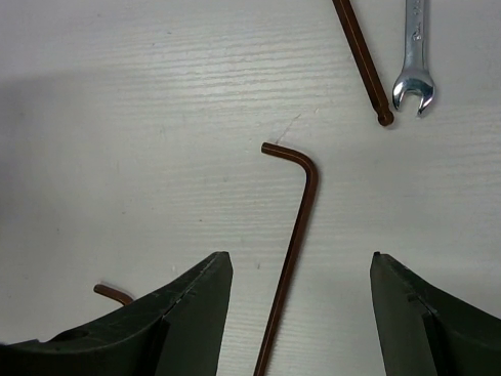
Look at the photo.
With x growing to the right, is centre_x minus the hex key at (x=356, y=38)'s x greater than zero? no
If this photo were printed on thin paper and viewed from the front, which side would the wrench at (x=415, y=33) be on, right or left? right
